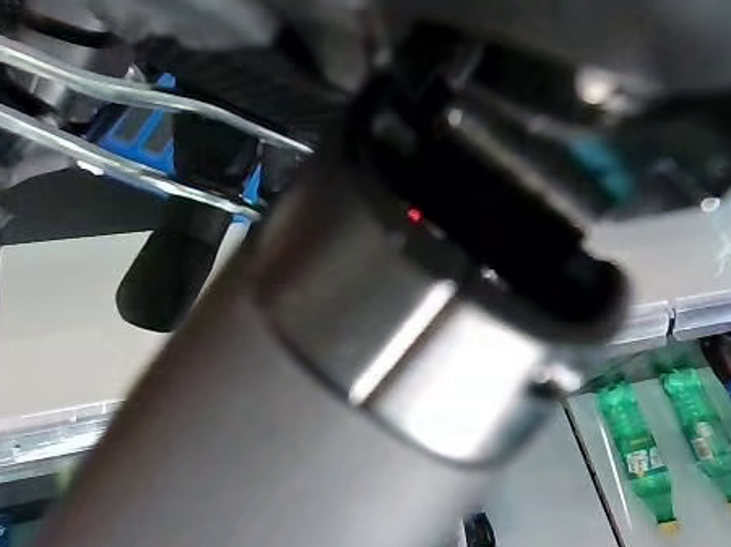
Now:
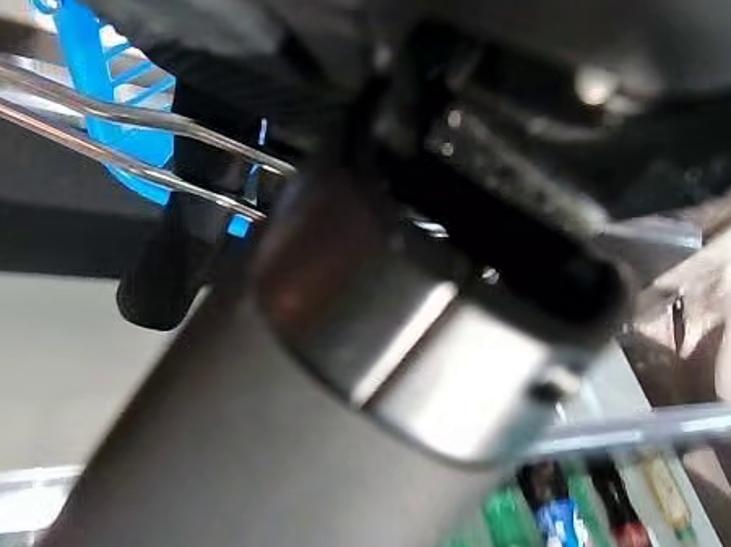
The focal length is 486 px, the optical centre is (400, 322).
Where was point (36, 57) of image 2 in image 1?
hidden
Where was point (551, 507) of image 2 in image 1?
out of view
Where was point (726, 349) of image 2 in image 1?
out of view
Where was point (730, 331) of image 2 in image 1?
out of view
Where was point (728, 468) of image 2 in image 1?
out of view
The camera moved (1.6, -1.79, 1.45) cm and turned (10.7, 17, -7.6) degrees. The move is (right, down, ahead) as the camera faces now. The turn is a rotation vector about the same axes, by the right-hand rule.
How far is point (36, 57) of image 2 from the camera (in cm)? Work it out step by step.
Match in image 1: hidden, so can't triangulate
Estimated depth ≈ 57.2 cm
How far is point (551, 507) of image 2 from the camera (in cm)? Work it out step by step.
Match in image 1: out of view, so can't triangulate
Estimated depth ≈ 63.6 cm
